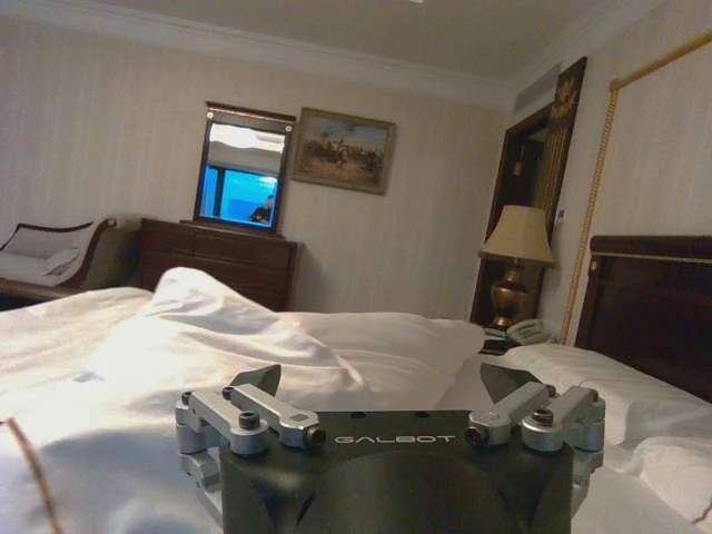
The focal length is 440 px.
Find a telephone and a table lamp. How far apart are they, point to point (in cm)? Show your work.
Telephone: pixel (527, 333), depth ~ 224.0 cm
Table lamp: pixel (517, 239), depth ~ 242.0 cm
Gap across the image ~ 49.1 cm
Depth gap = 242.0 - 224.0 = 18.0 cm
Distance = sqrt(gap across the image**2 + depth gap**2) = sqrt(49.1**2 + 18.0**2) = 52.3 cm
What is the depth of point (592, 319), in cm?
202.0
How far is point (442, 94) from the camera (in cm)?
372.6
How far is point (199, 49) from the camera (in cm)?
358.7
